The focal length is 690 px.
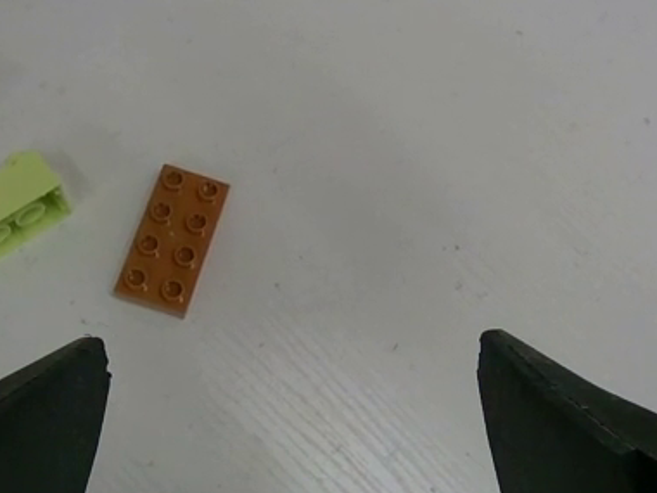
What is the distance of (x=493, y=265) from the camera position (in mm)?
332

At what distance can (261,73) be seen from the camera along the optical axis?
0.34m

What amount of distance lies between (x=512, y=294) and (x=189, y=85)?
0.19 meters

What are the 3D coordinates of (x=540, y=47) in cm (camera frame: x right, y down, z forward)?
(11.8, -11.1, 38.4)

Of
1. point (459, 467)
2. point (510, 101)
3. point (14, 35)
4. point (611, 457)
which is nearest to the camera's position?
point (611, 457)

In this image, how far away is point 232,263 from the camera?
30.6 centimetres

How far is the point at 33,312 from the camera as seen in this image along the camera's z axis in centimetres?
28.2

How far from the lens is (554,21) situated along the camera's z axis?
393 mm

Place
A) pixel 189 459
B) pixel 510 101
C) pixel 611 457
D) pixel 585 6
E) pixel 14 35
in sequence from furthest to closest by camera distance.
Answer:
pixel 585 6
pixel 510 101
pixel 14 35
pixel 189 459
pixel 611 457

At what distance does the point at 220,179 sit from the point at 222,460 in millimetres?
127

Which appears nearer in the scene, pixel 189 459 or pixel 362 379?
pixel 189 459

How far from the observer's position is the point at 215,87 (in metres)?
0.34

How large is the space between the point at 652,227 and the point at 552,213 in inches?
2.24

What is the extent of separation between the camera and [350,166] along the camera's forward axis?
0.34 m

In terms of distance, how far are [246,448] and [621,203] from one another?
229 millimetres

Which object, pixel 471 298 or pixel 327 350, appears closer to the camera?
pixel 327 350

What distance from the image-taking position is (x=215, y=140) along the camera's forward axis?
12.80 inches

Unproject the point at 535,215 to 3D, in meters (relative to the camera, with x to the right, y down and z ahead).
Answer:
(0.104, -0.016, 0.346)

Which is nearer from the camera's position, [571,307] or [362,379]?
[362,379]

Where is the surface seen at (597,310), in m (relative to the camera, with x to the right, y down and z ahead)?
(0.132, 0.031, 0.335)

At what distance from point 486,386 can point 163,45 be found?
25.9 centimetres

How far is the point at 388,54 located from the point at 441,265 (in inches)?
4.63

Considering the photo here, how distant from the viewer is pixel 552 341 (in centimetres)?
32.5
